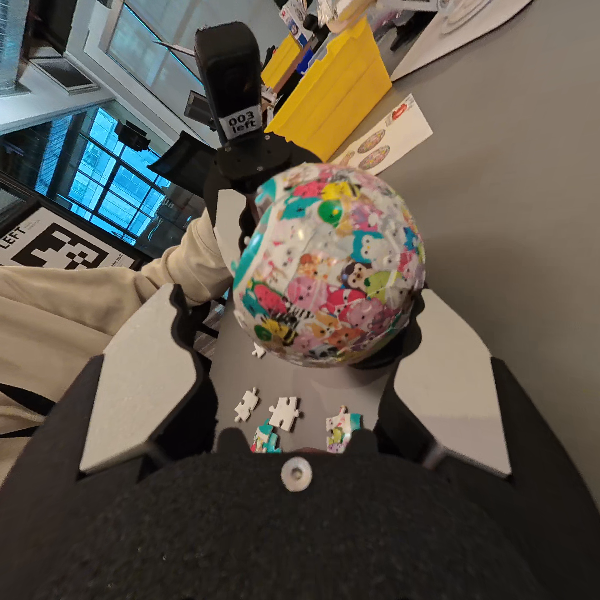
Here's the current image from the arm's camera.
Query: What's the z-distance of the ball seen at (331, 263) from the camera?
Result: 10.8 centimetres
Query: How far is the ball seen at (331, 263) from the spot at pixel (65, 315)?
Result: 48.4 centimetres
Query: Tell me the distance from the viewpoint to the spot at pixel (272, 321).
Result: 12.1 centimetres
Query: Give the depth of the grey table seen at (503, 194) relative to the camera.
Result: 18.1 centimetres
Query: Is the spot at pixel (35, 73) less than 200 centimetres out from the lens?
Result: no
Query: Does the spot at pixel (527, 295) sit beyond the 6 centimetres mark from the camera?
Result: yes
